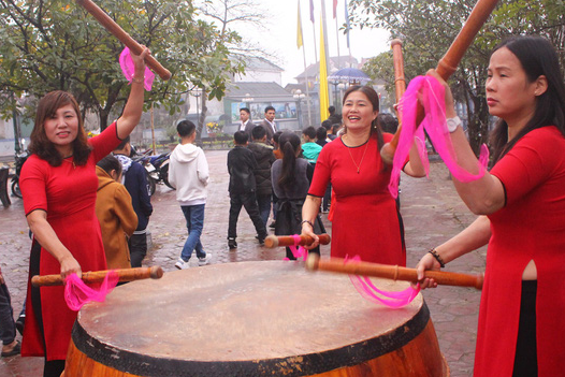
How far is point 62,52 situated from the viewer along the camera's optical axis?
20.6 ft

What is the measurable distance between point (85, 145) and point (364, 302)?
1.57 m

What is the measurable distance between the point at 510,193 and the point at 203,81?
5500 mm

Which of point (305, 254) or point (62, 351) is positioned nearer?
point (62, 351)

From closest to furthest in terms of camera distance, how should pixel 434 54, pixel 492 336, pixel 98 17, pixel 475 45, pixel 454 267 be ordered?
pixel 492 336
pixel 98 17
pixel 454 267
pixel 475 45
pixel 434 54

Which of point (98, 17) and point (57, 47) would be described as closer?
point (98, 17)

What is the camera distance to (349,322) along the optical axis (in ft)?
6.59

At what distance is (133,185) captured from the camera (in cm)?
560

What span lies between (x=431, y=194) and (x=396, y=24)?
13.2 feet

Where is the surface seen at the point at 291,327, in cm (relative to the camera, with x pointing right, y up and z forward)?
(3, -48, 199)

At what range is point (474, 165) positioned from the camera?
159 cm

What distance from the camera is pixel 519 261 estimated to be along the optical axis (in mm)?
1767

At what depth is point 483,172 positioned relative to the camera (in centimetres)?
160

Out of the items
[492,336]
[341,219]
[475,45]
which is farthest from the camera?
[475,45]

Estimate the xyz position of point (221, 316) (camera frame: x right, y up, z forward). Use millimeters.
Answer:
(-225, -472, 2130)

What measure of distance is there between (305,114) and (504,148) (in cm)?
4899

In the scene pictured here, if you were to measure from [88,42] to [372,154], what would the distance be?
14.7 ft

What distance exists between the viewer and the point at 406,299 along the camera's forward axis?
2144mm

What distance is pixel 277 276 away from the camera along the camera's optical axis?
8.72 feet

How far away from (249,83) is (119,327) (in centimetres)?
5546

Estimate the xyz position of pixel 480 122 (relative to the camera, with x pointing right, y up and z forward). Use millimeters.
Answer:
(5406, 1789, 15703)

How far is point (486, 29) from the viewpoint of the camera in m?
8.68

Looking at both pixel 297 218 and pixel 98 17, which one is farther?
pixel 297 218
